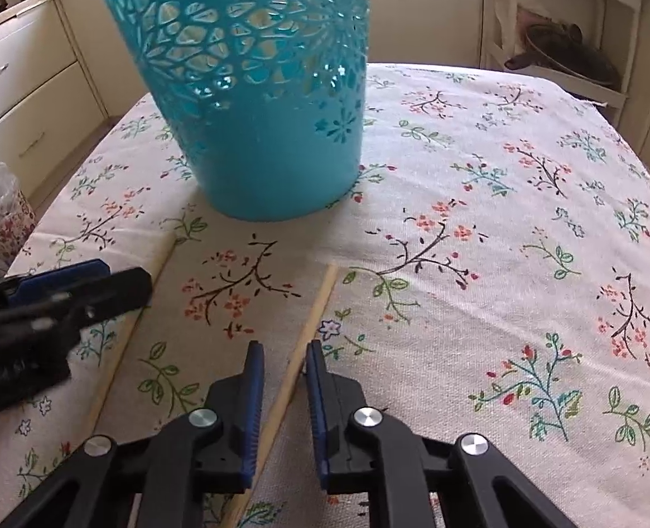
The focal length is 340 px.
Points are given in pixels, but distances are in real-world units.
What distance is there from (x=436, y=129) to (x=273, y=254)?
0.15m

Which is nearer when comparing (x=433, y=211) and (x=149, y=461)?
(x=149, y=461)

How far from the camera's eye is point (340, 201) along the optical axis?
18.6cm

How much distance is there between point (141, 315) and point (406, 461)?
0.14m

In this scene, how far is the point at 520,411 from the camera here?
0.11 metres

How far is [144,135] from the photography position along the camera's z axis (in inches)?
10.27

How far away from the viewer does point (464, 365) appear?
0.12m

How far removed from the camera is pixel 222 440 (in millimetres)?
71

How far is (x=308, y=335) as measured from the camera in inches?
5.34

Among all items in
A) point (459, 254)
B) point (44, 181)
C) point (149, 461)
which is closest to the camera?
point (149, 461)

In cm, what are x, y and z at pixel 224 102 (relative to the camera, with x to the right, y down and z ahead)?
(-3.8, -6.4, 12.1)

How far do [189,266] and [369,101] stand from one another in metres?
0.20

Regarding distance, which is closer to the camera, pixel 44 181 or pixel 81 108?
pixel 44 181

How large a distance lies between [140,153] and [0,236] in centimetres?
82.1

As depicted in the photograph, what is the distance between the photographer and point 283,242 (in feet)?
0.56

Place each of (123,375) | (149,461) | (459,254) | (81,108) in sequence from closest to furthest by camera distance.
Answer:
(149,461) → (123,375) → (459,254) → (81,108)

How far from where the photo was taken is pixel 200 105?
4.79 inches

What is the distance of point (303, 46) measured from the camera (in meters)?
0.11

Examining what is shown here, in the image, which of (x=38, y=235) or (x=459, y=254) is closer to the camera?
(x=459, y=254)

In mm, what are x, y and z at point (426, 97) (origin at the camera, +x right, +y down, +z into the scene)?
(90, -142, 262)

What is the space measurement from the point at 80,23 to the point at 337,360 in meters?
1.51

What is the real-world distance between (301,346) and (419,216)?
0.299ft

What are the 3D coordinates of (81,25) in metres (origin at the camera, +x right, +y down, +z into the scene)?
(-0.903, -0.942, 0.829)
